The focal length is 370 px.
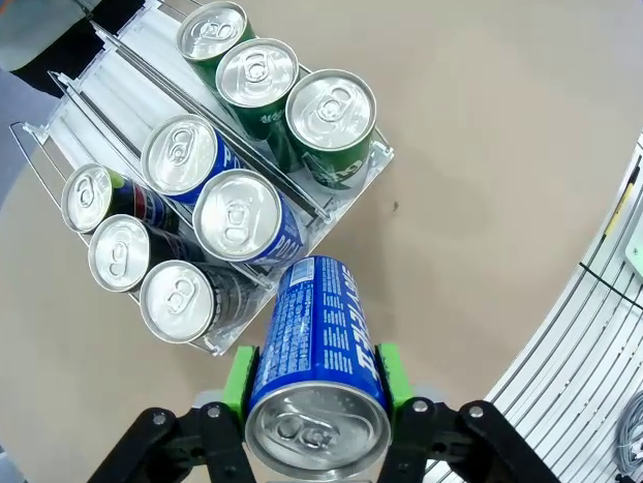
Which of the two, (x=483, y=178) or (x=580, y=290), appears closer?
(x=483, y=178)

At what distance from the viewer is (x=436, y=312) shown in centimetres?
32.9

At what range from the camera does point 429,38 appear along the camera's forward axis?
0.354m

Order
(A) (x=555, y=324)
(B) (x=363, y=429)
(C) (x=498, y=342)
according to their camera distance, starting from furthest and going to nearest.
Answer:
(A) (x=555, y=324), (C) (x=498, y=342), (B) (x=363, y=429)

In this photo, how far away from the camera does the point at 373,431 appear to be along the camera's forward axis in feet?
0.359

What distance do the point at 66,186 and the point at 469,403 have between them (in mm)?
287

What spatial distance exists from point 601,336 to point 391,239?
0.396 meters

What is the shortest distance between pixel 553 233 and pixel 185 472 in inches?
14.57

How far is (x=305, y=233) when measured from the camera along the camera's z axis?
1.071 feet

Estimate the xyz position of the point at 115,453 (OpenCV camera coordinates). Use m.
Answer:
(-0.057, 0.058, 0.079)

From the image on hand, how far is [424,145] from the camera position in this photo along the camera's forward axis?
344 mm

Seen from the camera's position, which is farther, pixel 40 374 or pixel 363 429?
pixel 40 374

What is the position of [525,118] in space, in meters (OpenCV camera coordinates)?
(0.216, -0.131, 0.339)

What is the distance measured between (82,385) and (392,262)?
1.228 ft

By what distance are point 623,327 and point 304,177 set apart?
0.531 meters

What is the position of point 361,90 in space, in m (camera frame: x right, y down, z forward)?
(0.023, -0.088, 0.205)

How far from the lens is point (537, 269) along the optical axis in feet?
1.066

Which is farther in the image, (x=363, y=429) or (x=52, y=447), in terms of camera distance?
(x=52, y=447)

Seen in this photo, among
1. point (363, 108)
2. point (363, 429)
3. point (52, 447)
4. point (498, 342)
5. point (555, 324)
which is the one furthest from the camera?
point (555, 324)

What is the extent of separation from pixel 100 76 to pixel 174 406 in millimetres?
398

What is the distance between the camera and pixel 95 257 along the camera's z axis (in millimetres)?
226

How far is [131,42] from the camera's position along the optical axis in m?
0.375

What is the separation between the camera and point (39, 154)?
379 millimetres
